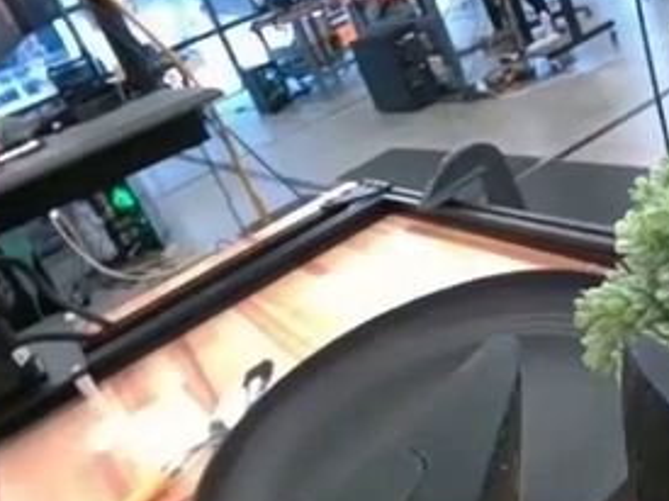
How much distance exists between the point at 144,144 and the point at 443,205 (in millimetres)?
565

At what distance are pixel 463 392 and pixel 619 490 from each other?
241 millimetres

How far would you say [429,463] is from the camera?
0.07m

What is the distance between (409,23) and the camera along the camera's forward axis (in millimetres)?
4689

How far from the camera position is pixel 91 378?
2.323 feet

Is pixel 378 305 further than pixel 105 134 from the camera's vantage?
No

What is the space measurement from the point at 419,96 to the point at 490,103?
2.139 ft

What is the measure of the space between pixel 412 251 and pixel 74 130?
77.4 cm

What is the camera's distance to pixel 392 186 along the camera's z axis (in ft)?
2.68

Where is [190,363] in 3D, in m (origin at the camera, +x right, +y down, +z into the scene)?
(-0.111, 0.091, 0.674)

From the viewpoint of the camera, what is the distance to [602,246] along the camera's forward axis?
0.51 metres

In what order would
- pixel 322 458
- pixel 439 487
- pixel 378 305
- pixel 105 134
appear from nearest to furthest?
pixel 439 487 < pixel 322 458 < pixel 378 305 < pixel 105 134

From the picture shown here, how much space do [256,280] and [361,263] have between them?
0.11m

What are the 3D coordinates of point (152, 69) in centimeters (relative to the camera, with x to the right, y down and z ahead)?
(-32.7, -33.8, 155.0)

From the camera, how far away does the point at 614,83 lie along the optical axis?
3619 mm

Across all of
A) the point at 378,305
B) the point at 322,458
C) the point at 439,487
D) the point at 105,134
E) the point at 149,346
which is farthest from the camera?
the point at 105,134

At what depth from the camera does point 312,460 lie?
447 mm

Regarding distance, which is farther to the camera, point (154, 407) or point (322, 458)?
point (154, 407)

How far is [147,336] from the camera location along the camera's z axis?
2.416ft

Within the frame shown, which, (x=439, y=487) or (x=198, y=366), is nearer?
(x=439, y=487)

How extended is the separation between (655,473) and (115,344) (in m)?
0.69

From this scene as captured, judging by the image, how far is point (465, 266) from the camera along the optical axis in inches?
24.11

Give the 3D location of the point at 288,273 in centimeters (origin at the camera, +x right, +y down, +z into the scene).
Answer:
(-4.0, 2.1, 76.9)
